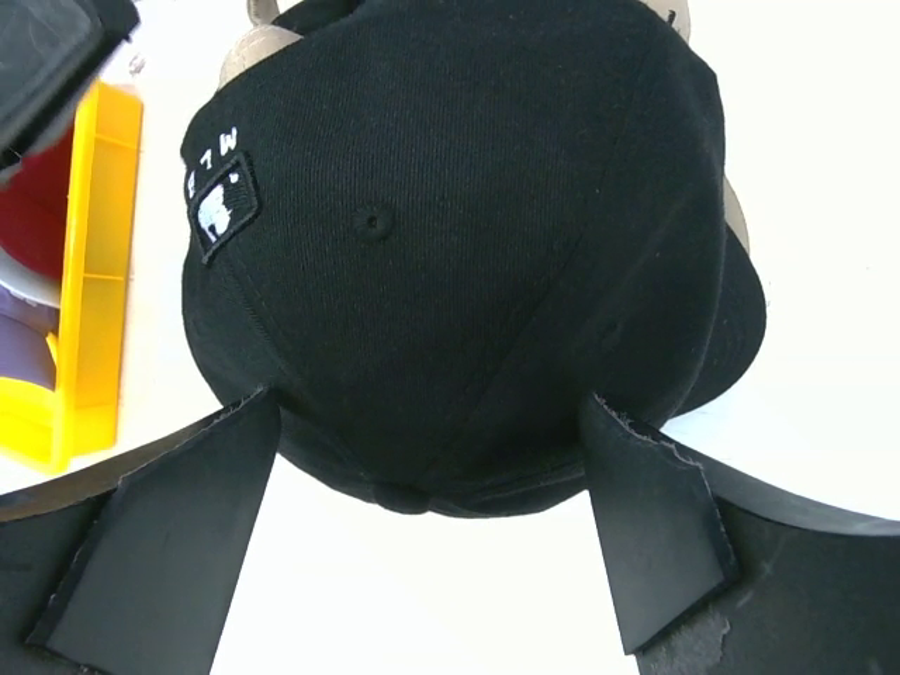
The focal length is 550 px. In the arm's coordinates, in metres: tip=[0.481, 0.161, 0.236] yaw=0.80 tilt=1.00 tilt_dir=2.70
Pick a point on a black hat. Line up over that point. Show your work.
Black hat: at (460, 232)
Going straight down, the gripper lands at: (427, 407)
Gap right in the image: about 0.022 m
Gap up in the image: about 0.039 m
Image right, in the arm's axes = (cos(yaw), sin(yaw)) = (cos(0.80), sin(0.80)) = (0.697, 0.717)
Image up, in the arm's axes = (-sin(yaw), cos(yaw)) = (-0.717, 0.697)
Move = gap right * image right + gap up * image up = 0.022 * (0.697, 0.717) + 0.039 * (-0.717, 0.697) = (-0.013, 0.043) m
New position = tip + move = (0.481, 0.161) + (-0.013, 0.043) = (0.468, 0.204) m
Length of the move = sqrt((-0.013)^2 + 0.043^2) = 0.045 m
Lined up before the move (within 0.02 m)? 0.045 >= 0.02, so no
